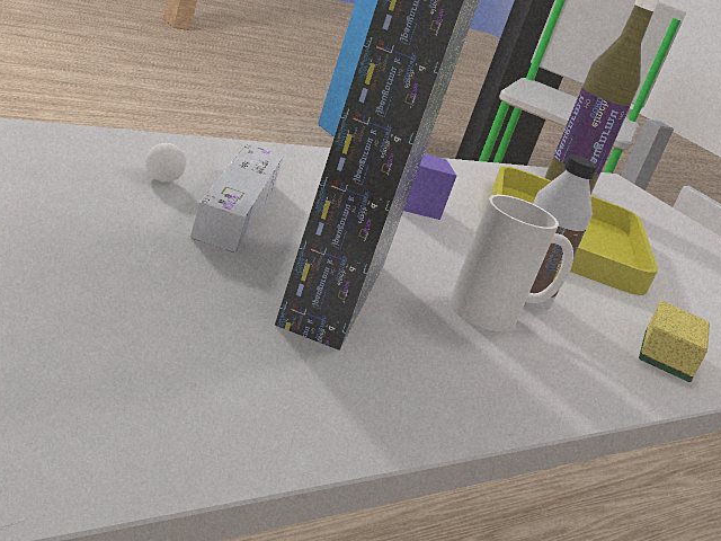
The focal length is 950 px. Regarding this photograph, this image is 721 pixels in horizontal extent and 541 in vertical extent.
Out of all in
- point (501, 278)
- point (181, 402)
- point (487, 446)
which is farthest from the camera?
point (501, 278)

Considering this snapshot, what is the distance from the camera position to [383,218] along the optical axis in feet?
2.411

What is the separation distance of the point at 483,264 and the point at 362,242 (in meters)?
0.185

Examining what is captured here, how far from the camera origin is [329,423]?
685 millimetres

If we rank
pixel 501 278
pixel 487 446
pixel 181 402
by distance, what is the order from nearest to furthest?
pixel 181 402, pixel 487 446, pixel 501 278

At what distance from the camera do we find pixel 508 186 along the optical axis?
1.346 m

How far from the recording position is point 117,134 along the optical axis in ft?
3.481

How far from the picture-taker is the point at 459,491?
1807 millimetres

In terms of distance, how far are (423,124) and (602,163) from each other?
750 mm

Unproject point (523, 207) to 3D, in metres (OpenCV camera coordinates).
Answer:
(0.159, -0.061, 0.928)

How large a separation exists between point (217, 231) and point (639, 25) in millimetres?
768

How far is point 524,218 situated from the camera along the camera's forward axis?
3.053 ft

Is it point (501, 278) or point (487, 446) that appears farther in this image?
point (501, 278)

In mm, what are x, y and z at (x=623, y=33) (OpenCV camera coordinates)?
(378, -340, 1359)

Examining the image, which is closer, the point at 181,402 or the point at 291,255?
the point at 181,402

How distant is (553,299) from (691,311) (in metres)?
0.237

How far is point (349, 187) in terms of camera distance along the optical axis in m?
0.732

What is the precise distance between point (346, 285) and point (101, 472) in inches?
10.36

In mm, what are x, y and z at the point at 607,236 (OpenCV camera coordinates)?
(337, -47, 1290)

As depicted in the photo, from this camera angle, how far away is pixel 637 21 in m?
1.343

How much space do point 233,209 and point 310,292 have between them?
0.153 metres

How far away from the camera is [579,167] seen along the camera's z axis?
3.092 feet
